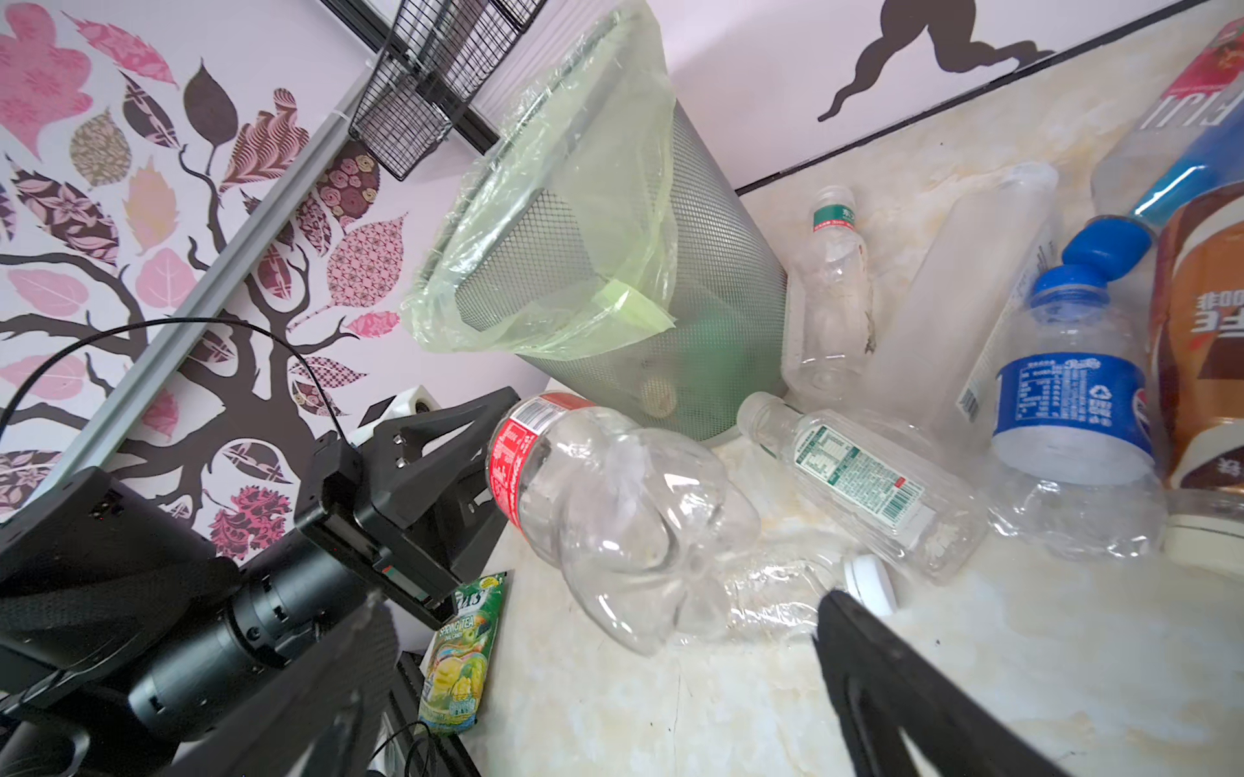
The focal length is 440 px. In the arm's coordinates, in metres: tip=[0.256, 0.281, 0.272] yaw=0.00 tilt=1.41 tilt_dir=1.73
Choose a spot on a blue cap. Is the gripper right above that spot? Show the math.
Blue cap: pixel (1071, 278)
Spot straight below the gripper: below the image
Gap right in the image: about 0.181 m
Gap up in the image: about 0.184 m
Image right, in the arm's axes = (cos(yaw), sin(yaw)) = (cos(0.00), sin(0.00)) = (1.000, 0.000)
Image up, in the arm's axes = (-sin(yaw), cos(yaw)) = (0.000, 1.000)
Move = gap right * image right + gap up * image up = 0.181 * (1.000, 0.000) + 0.184 * (0.000, 1.000) = (0.181, 0.184) m
New position = tip + move = (0.256, 0.281) + (0.181, 0.184) = (0.437, 0.465) m
Distance to move = sqrt(0.181^2 + 0.184^2) = 0.258 m
Lined up (within 0.02 m)? 0.258 >= 0.02, so no
